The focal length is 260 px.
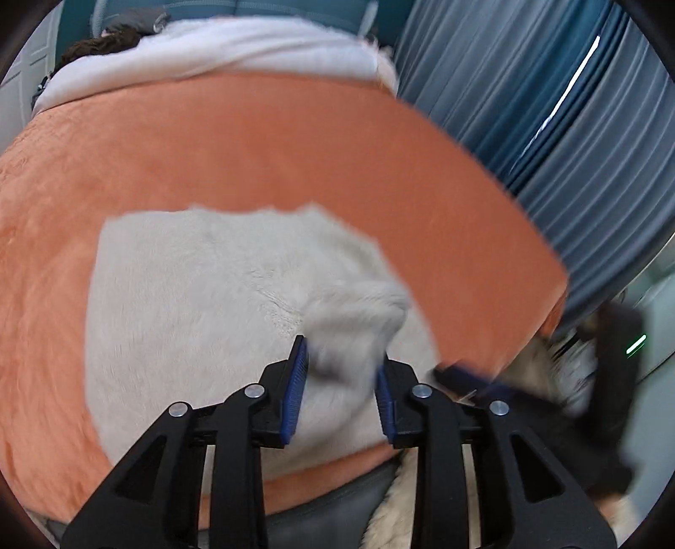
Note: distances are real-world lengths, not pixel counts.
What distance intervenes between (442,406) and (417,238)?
1.158 feet

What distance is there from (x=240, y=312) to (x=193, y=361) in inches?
2.35

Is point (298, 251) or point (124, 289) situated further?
point (298, 251)

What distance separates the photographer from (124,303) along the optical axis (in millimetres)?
177

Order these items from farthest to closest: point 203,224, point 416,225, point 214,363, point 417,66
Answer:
point 417,66, point 416,225, point 203,224, point 214,363

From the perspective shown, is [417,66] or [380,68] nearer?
[380,68]

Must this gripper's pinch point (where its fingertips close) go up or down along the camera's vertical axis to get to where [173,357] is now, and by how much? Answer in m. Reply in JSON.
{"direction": "down", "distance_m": 0.033}

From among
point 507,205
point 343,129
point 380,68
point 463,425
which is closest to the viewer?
point 463,425

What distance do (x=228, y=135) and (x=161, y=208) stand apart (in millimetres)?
226

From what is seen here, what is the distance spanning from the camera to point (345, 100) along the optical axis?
793 mm

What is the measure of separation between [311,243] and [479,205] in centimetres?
53.5

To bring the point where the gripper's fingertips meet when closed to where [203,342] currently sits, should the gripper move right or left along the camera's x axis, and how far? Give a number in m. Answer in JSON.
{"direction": "left", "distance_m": 0.109}

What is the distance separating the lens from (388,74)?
3.733ft

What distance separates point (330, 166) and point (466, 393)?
0.42 meters

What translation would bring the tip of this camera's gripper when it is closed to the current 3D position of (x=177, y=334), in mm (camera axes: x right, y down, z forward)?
(-132, 15, 52)

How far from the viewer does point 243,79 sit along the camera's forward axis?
66.8cm

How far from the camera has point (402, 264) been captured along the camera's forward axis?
345mm

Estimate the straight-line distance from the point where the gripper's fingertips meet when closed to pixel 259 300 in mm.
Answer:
119

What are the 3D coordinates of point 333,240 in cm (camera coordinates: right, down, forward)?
(-0.4, -3.7, 29.1)

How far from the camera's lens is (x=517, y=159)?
1099mm

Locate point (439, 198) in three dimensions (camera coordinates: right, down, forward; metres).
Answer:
(0.225, -0.166, 0.524)

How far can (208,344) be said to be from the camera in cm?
18.7

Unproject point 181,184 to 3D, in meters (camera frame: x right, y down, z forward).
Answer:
(-0.217, -0.123, 0.299)

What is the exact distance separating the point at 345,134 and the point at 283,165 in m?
0.25

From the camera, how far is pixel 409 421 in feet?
0.23

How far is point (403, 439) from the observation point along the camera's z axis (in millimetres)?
67

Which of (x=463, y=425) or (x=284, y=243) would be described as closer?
(x=463, y=425)
